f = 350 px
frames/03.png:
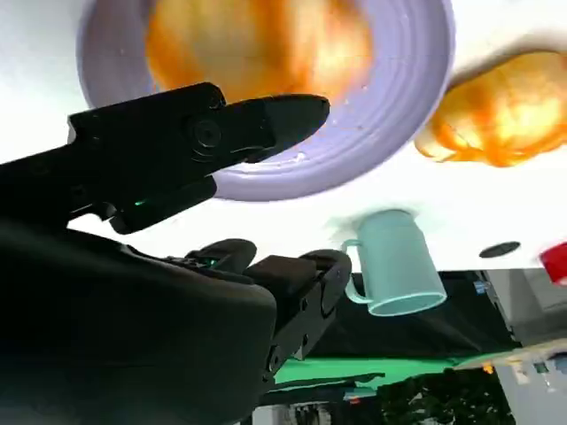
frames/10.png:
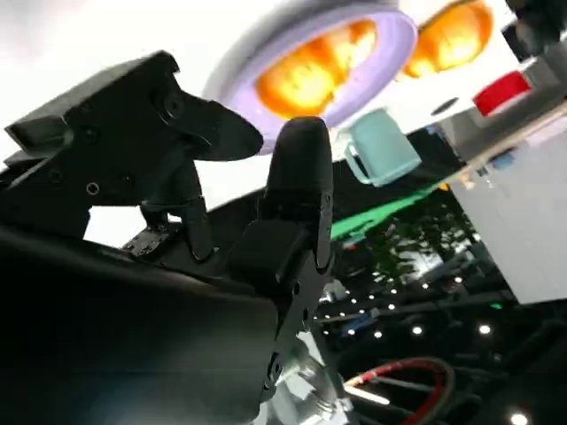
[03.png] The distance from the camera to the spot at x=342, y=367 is 82 centimeters.
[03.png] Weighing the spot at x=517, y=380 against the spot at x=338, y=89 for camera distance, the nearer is the spot at x=338, y=89.
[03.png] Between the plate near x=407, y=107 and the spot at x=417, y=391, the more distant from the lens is the spot at x=417, y=391.
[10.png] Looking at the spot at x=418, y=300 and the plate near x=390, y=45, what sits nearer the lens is the plate near x=390, y=45.
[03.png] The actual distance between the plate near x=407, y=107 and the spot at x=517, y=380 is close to 251 centimeters.
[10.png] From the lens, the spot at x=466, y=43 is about 33 centimeters away.
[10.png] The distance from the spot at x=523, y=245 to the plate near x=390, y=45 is 259 centimeters.
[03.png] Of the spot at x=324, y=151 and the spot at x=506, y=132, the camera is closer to the spot at x=506, y=132.
